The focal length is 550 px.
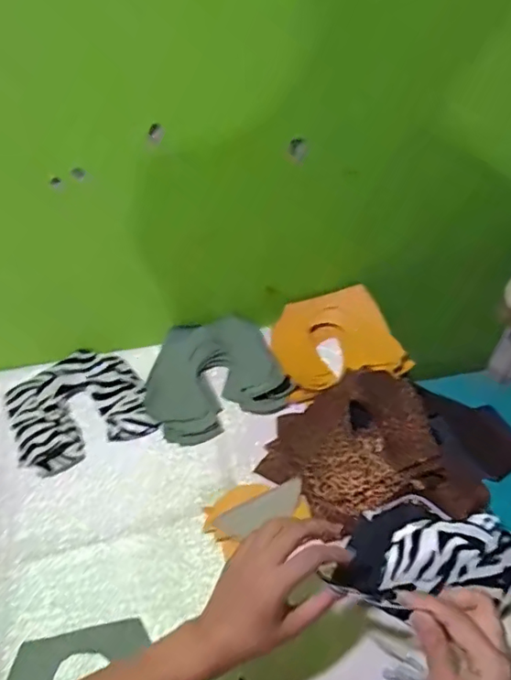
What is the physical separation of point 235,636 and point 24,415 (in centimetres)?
42.5

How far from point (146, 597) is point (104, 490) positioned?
0.134 metres

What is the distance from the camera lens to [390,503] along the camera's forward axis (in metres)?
0.590

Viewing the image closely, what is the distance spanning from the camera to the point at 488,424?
0.769 meters

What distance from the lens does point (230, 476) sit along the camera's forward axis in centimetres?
63.3

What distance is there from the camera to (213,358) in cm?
73.7

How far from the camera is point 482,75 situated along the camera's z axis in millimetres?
659

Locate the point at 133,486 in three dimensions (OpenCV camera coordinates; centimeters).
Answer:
(-14.2, 17.1, 62.9)

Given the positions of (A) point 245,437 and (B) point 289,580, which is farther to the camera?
(A) point 245,437

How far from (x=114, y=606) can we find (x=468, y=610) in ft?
1.137

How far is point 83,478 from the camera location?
63.6 centimetres

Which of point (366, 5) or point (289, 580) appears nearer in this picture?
point (289, 580)

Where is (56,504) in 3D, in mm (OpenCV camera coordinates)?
(-225, 187, 612)

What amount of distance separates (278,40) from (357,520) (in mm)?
535

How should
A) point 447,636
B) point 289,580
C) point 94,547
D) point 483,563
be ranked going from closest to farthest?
1. point 447,636
2. point 289,580
3. point 483,563
4. point 94,547

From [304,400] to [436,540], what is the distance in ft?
0.773

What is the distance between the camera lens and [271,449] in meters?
0.662

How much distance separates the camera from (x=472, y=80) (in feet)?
2.182

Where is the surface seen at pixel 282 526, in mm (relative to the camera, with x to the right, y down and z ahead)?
(22, 149, 429)

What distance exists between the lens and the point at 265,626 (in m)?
0.396

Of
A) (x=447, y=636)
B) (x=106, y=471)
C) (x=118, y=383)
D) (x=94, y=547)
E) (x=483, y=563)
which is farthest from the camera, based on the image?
(x=118, y=383)

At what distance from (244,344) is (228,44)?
35.9 centimetres

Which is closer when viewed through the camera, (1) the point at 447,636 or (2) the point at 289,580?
(1) the point at 447,636
